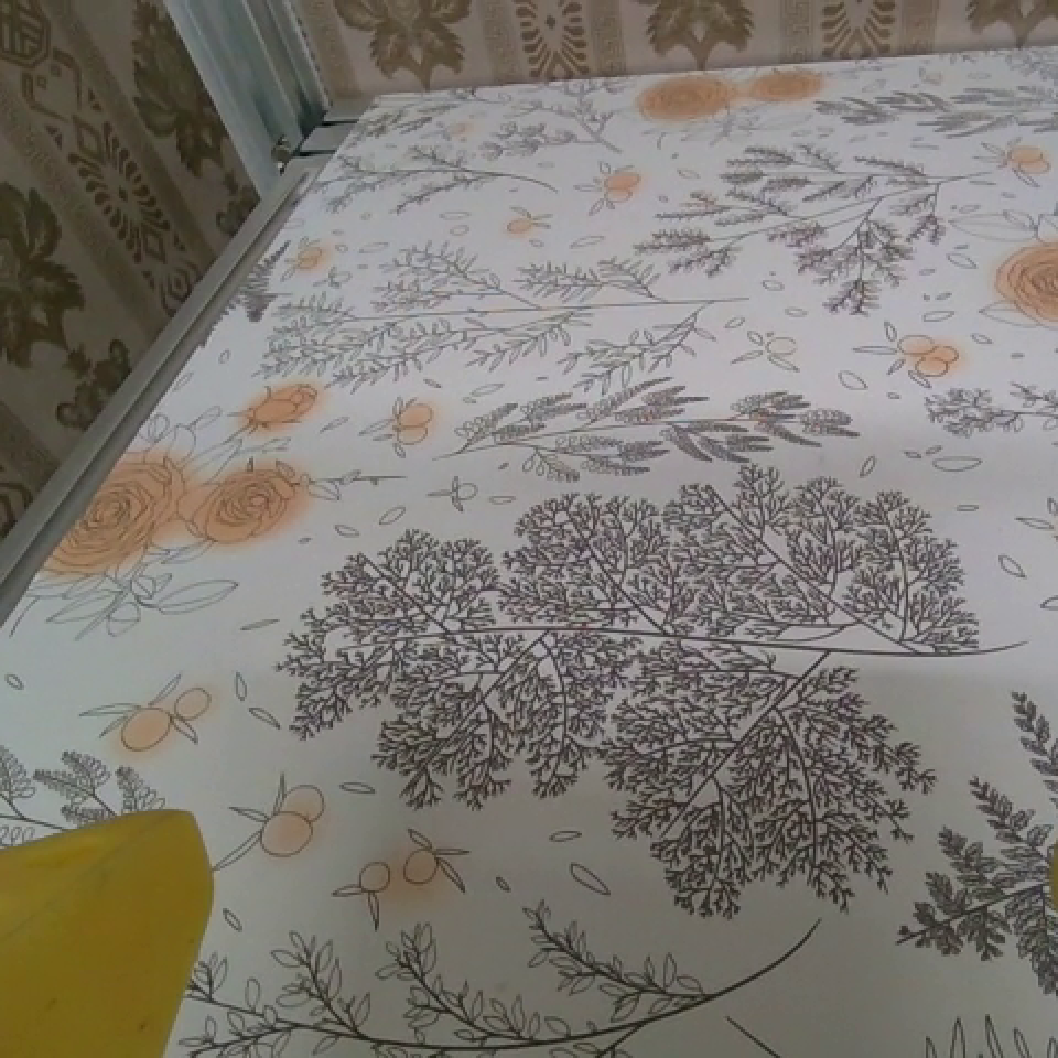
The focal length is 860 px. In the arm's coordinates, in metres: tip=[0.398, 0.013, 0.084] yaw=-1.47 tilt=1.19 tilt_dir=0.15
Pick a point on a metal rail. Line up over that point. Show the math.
Metal rail: at (232, 67)
Where the gripper would land: (682, 1001)
Error right in the picture ≈ -0.191 m
Error up in the picture ≈ 0.400 m
Picture right, in the arm's axes = (cos(yaw), sin(yaw)) = (cos(-1.47), sin(-1.47)) = (0.101, -0.995)
Picture up, in the arm's axes = (-sin(yaw), cos(yaw)) = (0.995, 0.101)
Move = error right · picture right + error up · picture up = -0.191 · (0.101, -0.995) + 0.400 · (0.995, 0.101) = (0.379, 0.230) m
Target = tip + move = (0.398, 0.013) + (0.379, 0.230) = (0.777, 0.243) m
Length of the move = √(0.379² + 0.230²) = 0.443 m
Already lined up (within 0.02 m)? 0.443 ≥ 0.02, so no
